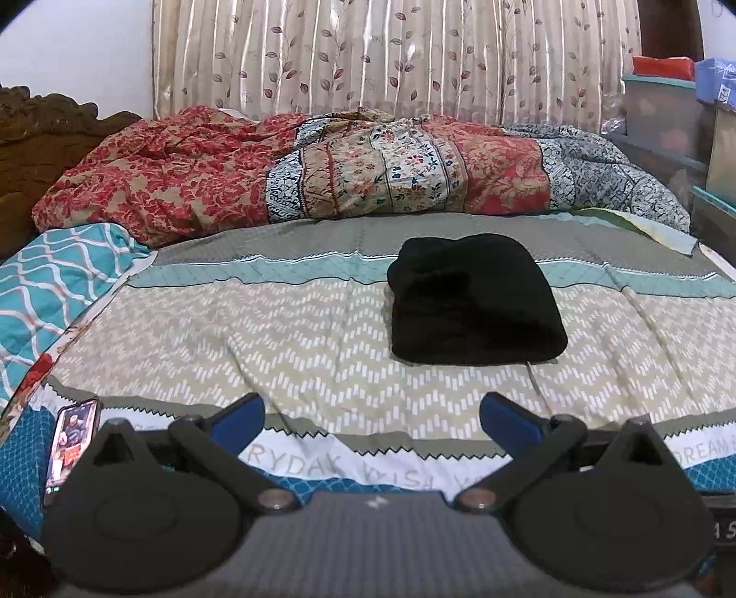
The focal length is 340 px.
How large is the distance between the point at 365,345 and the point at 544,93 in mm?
1358

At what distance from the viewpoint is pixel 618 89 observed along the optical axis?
961 mm

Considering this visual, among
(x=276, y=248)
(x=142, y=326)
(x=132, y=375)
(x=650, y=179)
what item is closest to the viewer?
(x=132, y=375)

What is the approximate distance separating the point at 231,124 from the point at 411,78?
67.4cm

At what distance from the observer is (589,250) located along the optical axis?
559mm

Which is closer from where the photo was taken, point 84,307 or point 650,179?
point 84,307

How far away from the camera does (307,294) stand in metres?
0.464

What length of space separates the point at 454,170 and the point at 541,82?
0.901 meters

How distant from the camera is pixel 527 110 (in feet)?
3.661

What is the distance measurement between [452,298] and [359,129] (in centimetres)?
72.5

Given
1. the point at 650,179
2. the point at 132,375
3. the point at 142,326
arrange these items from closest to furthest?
the point at 132,375
the point at 142,326
the point at 650,179

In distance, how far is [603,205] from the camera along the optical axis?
69.9 centimetres

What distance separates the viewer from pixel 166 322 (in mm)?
412

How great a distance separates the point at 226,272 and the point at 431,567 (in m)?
0.573

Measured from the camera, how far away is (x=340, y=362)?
352 mm

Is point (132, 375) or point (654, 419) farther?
point (132, 375)

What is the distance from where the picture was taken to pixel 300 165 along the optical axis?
2.424 feet

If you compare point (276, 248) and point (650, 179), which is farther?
point (650, 179)

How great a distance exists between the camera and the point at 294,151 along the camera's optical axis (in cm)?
84.8

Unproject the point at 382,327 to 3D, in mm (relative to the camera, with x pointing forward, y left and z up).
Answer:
(399, -5, -12)

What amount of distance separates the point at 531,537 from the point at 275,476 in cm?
23.8

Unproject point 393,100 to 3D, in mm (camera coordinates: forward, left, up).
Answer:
(1108, -60, 813)

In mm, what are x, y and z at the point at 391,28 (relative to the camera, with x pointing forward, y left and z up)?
(934, -52, 1062)
